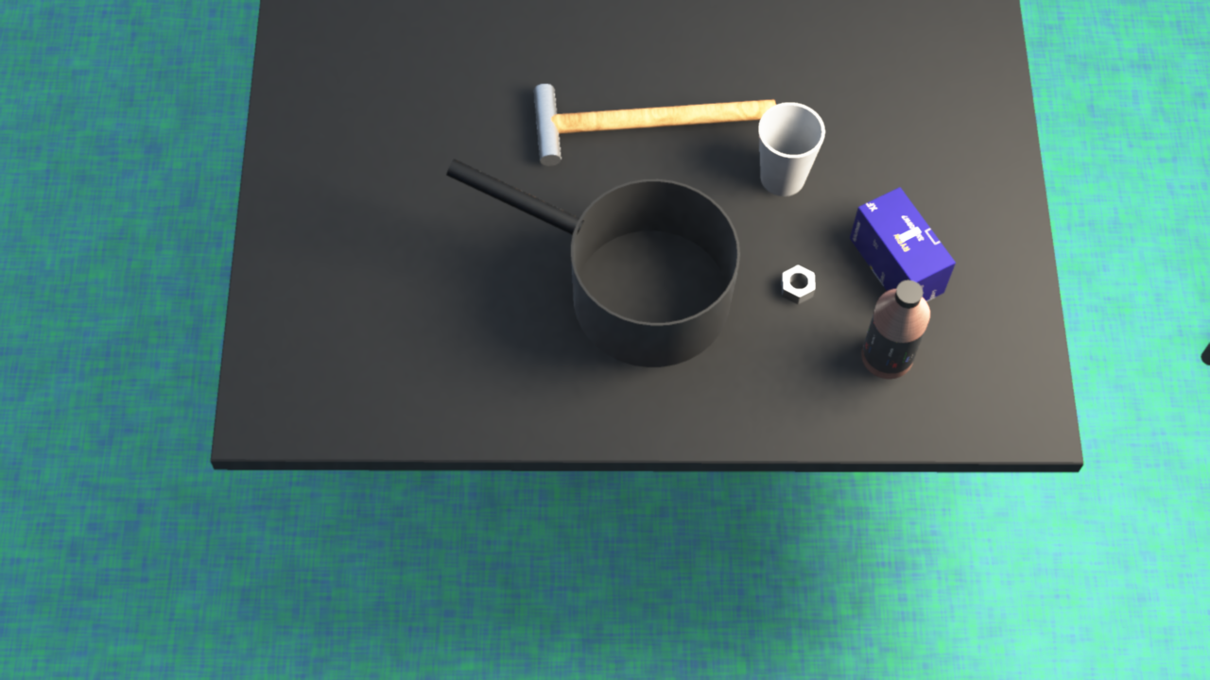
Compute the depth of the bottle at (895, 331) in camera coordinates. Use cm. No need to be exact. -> The bottle at (895, 331) has a depth from the camera of 204 cm.
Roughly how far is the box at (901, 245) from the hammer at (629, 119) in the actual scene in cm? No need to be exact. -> The hammer at (629, 119) lies at a distance from the box at (901, 245) of about 40 cm.
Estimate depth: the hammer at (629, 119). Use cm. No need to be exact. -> The depth of the hammer at (629, 119) is 228 cm.
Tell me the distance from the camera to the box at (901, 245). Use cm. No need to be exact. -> From the lens, the box at (901, 245) is about 214 cm away.
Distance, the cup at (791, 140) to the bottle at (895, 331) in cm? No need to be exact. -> The 3D distance between the cup at (791, 140) and the bottle at (895, 331) comes to 33 cm.
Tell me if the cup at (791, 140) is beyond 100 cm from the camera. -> Yes.
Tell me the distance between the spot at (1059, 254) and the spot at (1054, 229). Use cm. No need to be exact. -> The spot at (1059, 254) and the spot at (1054, 229) sit about 5 cm from each other.
